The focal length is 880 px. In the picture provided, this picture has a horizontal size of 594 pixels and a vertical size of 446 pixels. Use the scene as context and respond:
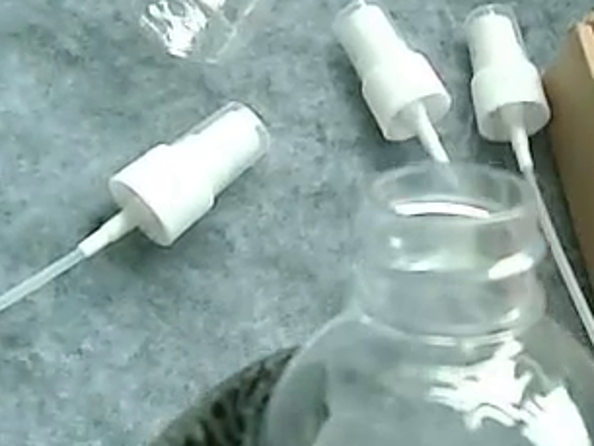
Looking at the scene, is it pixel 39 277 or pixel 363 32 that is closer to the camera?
pixel 39 277

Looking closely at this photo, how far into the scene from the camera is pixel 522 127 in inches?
10.32

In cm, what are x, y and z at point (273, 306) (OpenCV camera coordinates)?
(-0.6, 2.3, 24.6)

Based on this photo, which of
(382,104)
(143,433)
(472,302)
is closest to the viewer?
(472,302)

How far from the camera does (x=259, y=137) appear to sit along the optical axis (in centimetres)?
25.3

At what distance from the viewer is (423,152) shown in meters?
0.27

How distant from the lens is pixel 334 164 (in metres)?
0.26

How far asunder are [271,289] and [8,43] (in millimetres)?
104

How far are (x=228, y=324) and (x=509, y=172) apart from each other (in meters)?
0.10

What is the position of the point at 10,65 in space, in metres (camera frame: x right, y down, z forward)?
(-0.079, -0.045, 0.266)

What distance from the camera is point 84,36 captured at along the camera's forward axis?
27.3 centimetres

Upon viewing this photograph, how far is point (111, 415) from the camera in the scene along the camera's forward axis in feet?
0.76

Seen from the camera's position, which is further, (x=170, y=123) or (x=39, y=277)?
(x=170, y=123)

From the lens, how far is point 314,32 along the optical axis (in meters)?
0.28

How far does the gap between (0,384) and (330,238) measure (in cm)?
9.1

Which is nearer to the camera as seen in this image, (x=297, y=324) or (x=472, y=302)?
(x=472, y=302)

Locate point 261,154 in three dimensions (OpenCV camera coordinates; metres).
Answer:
(-0.010, -0.020, 0.258)

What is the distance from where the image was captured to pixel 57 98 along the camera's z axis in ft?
0.87

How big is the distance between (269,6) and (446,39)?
58 mm

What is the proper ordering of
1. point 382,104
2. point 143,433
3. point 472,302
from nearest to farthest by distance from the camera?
point 472,302 → point 143,433 → point 382,104

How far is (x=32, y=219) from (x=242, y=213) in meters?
0.05

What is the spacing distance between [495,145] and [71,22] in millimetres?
132

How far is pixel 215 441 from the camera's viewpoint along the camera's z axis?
0.10 metres
